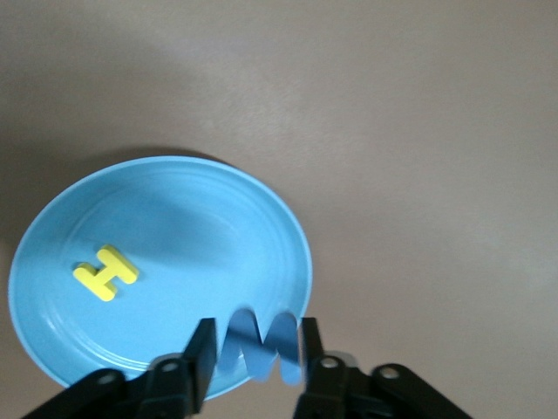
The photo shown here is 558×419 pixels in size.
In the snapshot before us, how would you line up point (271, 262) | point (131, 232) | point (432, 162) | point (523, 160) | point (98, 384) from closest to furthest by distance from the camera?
point (98, 384), point (131, 232), point (271, 262), point (432, 162), point (523, 160)

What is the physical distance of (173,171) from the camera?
0.716 feet

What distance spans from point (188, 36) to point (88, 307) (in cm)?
19.6

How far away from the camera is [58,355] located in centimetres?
22.8

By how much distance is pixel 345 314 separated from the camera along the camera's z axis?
1.031ft

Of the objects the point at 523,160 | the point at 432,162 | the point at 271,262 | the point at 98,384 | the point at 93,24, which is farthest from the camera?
the point at 523,160

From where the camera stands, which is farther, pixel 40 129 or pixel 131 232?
pixel 131 232

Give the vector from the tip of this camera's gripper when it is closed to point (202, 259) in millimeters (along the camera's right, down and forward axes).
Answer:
(-48, -23, 88)

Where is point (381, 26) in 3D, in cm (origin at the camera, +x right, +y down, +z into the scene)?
(7.2, -13.2, 24.1)

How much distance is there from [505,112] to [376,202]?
143mm

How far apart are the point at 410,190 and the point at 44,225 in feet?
0.89

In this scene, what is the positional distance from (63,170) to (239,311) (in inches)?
5.90

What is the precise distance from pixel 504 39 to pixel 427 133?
97 millimetres

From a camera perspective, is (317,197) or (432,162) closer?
(317,197)

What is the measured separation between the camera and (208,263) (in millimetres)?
254

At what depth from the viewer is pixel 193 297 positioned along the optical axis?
0.849ft

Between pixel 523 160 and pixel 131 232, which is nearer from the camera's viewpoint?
pixel 131 232

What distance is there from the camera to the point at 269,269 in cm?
26.8

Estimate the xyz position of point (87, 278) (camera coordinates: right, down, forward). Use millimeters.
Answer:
(-130, 46, 225)

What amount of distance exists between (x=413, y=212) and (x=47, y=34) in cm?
29.2

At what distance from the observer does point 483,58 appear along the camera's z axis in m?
0.27

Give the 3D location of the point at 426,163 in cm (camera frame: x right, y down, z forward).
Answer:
(12.5, -4.1, 28.9)

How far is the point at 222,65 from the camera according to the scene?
0.718 ft

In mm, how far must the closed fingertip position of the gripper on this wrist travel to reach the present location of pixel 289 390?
197

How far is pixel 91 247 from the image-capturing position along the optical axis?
22.5 cm

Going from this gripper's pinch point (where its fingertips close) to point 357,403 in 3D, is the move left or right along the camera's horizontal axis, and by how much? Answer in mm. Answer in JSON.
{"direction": "right", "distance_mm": 35}

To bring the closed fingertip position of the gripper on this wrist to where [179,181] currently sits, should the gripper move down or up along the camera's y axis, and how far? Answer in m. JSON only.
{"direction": "up", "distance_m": 0.080}
